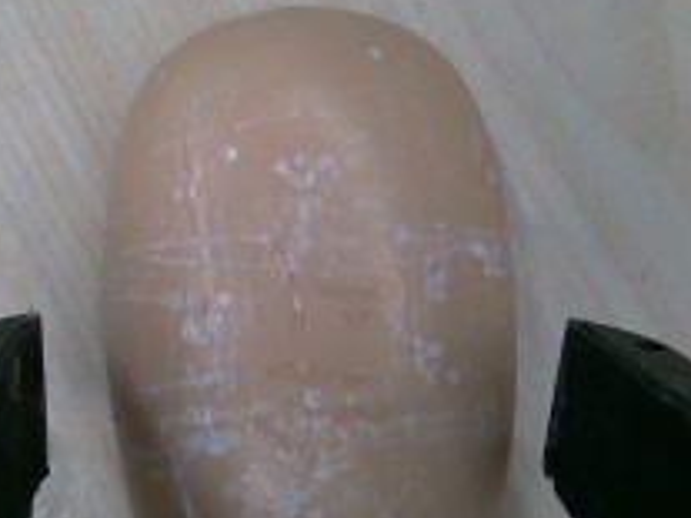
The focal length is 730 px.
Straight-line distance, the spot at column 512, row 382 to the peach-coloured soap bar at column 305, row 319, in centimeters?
2.9 cm

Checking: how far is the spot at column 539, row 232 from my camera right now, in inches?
5.0 in

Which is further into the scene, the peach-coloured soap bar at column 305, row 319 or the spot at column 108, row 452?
The spot at column 108, row 452

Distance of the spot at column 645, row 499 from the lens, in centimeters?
8.1 cm

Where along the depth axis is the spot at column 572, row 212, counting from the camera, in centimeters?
12.8 cm

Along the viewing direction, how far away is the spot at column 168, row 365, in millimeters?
93 mm

